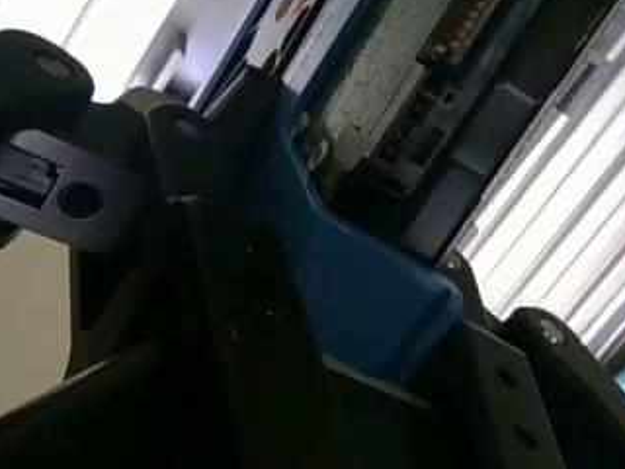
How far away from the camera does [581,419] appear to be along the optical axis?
0.368 ft

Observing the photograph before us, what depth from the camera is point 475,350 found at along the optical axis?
0.345 ft

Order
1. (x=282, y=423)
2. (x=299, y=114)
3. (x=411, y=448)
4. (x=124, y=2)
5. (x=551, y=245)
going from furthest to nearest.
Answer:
(x=551, y=245), (x=124, y=2), (x=299, y=114), (x=411, y=448), (x=282, y=423)

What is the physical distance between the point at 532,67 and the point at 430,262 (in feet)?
0.109

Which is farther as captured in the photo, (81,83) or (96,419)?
(81,83)

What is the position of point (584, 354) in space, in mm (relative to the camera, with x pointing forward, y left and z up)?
(122, -42, -18)

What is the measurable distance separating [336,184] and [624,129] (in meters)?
0.361

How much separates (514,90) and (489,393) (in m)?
0.047

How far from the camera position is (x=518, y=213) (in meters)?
0.456

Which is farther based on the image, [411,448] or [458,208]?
[458,208]

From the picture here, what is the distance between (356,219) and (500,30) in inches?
1.43

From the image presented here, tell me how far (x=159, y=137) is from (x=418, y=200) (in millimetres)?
41

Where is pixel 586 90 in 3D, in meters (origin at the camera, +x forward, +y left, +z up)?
(0.425, -0.150, 0.079)

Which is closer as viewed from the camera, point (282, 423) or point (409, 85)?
point (282, 423)

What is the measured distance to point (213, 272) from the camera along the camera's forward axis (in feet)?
0.288

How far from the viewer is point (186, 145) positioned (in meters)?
0.116

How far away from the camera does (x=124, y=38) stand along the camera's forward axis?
1.289 ft

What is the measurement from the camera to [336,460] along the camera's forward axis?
7.3 cm

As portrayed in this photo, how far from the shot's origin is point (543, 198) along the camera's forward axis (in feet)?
1.485

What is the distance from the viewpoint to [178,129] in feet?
0.389

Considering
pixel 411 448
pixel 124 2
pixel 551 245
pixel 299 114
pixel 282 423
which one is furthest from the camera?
pixel 551 245

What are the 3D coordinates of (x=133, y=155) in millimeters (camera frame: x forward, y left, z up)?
(112, 26, 12)

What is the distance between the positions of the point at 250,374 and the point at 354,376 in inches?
1.02
